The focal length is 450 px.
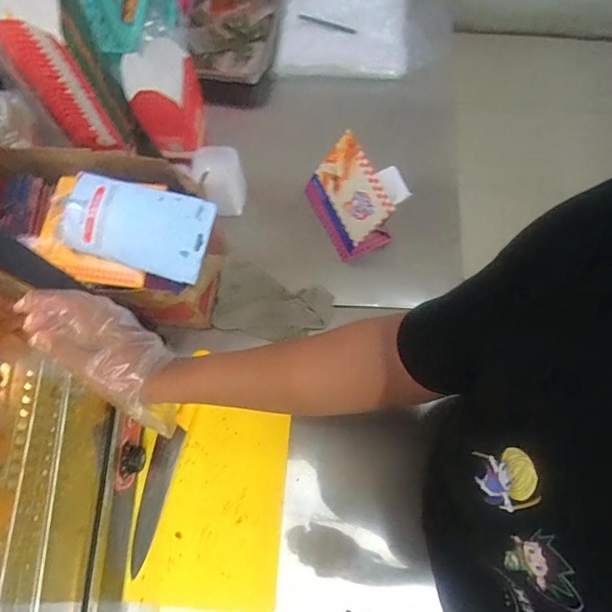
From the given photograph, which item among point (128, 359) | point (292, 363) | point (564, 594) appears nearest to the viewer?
point (564, 594)

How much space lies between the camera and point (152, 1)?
0.941m

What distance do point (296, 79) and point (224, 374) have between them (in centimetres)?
80.1

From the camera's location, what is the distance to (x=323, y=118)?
1106 mm

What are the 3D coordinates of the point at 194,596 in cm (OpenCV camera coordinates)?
(-17.3, 45.0, 69.3)

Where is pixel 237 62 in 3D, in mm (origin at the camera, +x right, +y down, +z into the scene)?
(-153, -546, 1002)

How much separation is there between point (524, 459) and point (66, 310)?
0.405 metres

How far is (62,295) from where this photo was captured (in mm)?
445

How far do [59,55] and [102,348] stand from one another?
1.627 ft

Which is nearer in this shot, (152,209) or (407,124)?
(152,209)

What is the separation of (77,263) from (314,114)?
27.87 inches

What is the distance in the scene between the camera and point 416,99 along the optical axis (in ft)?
3.488

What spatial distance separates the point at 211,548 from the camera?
71.7 cm

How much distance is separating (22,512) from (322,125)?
3.283ft

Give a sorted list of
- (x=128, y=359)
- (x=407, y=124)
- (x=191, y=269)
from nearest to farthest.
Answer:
(x=128, y=359), (x=191, y=269), (x=407, y=124)

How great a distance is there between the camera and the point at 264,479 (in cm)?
74.3

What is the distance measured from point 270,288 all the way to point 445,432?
17.47 inches

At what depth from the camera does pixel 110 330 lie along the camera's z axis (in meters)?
0.426

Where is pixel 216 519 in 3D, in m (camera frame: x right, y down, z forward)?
(-0.146, 0.348, 0.730)

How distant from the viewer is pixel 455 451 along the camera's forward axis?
1.565ft

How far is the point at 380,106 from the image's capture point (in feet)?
3.496
